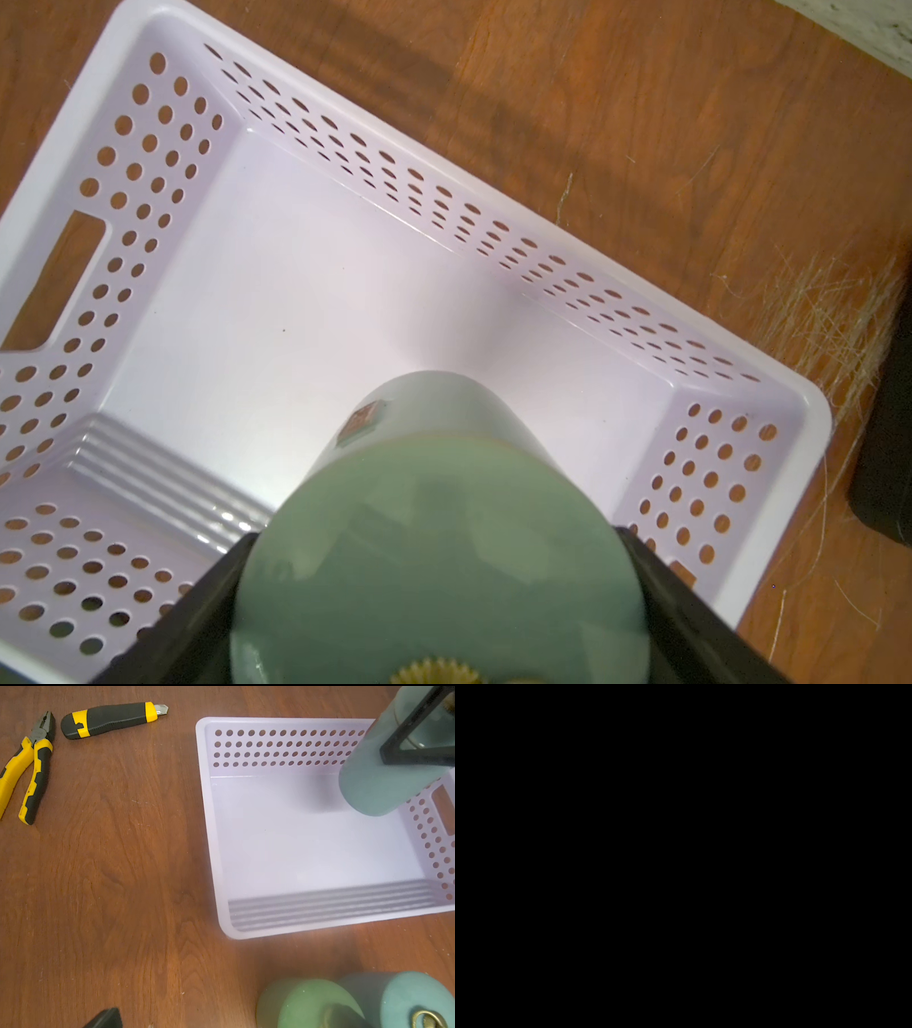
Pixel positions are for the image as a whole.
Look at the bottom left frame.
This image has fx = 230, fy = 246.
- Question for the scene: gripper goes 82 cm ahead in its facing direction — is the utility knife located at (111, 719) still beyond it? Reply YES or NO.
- NO
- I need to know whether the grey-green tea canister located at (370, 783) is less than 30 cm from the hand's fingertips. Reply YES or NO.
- YES
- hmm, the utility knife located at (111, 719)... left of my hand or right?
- Left
